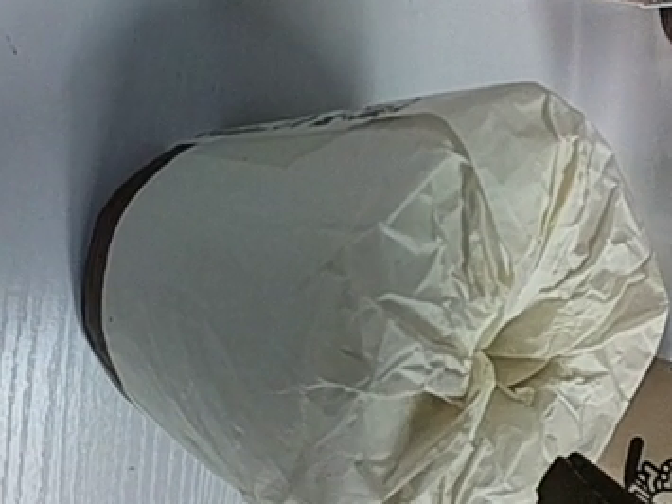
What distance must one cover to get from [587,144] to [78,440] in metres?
0.17

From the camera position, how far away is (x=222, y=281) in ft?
0.41

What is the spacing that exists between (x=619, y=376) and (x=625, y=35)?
27.3cm

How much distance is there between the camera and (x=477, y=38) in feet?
0.89

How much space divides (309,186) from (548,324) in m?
0.07

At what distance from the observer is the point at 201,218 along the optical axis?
0.14 metres

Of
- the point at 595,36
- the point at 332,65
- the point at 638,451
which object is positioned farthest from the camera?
the point at 638,451

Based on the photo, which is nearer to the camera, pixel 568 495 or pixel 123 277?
pixel 568 495

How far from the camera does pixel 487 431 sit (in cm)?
13.4

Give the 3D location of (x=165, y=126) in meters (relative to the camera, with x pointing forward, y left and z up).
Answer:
(0.191, 0.052, 0.038)

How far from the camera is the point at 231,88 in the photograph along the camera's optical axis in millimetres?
203

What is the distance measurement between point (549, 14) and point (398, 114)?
0.23m

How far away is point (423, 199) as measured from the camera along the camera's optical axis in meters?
0.10

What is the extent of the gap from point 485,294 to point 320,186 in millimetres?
35

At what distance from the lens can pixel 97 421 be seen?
7.61 inches

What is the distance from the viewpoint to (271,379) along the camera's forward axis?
110 mm

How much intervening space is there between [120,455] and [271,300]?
0.399 ft

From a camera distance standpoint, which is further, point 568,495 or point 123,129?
point 123,129

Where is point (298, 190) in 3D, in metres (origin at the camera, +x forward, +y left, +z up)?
(0.118, 0.007, 0.011)

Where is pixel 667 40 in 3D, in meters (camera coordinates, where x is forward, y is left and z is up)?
(0.390, -0.233, 0.137)

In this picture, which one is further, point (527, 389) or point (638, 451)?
point (638, 451)

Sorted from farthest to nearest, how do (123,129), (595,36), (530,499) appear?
(595,36)
(123,129)
(530,499)

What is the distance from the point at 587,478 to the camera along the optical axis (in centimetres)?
9.0
